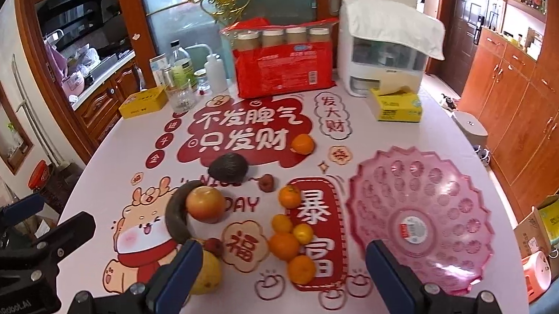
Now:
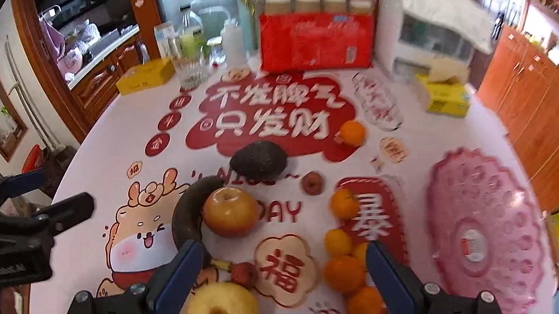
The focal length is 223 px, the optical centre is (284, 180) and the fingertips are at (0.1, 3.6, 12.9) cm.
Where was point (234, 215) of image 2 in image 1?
[206, 204]
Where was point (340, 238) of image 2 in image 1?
[283, 220]
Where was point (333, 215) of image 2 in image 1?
[281, 205]
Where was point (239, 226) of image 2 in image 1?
[210, 213]
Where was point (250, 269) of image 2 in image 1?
[217, 243]
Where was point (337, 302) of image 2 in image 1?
[282, 269]
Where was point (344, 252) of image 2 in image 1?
[285, 231]
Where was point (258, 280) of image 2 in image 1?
[224, 252]
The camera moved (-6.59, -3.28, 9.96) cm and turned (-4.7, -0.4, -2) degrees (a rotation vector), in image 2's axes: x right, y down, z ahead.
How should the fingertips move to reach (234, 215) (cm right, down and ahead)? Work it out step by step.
In image 1: (206, 204)
Lens distortion: small
With the camera's turn undone = (206, 204) rotated by (4.7, 0.4, 2) degrees = (208, 183)
Disparity in y = 183 - 215 = -32 px
Pixels from centre = 183 - 180 = 3 px
Depth = (focal length * move down - pixels from centre * move ahead) / disparity = (223 * (-3.28) - 3 * 9.96) / (-32) = (-731.44 - 29.88) / (-32) = -761.32 / (-32) = 23.8 cm
Right of the camera = (x - centre x) * depth / focal length = (234 - 284) * 23.8 / 223 = -5.3 cm
Down from the camera = (y - centre y) * depth / focal length = (215 - 180) * 23.8 / 223 = 3.7 cm
From the fingertips = (right, down, depth) - fingertips = (-5.3, 3.7, 23.8) - (0.1, 3.6, 12.9) = (-5.4, 0.1, 10.9) cm
Would the fingertips close on that exact spot? no
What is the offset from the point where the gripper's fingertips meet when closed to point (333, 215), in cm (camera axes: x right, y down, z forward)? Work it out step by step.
In image 1: (281, 205)
Lens distortion: small
With the camera's turn undone = (281, 205) rotated by (4.7, 0.4, 2) degrees = (282, 187)
Disparity in x = 282 - 333 = -51 px
Pixels from centre = 282 - 284 = -2 px
Depth = (focal length * move right - pixels from centre * move ahead) / disparity = (223 * (-6.59) - (-2) * 9.96) / (-51) = (-1469.57 - (-19.92)) / (-51) = -1449.65 / (-51) = 28.4 cm
Right of the camera ~ 6.5 cm
Down from the camera ~ 4.6 cm
From the fingertips = (right, down, depth) - fingertips = (6.5, 4.6, 28.4) - (0.1, 3.6, 12.9) = (6.4, 1.0, 15.5) cm
Would the fingertips close on that exact spot? no
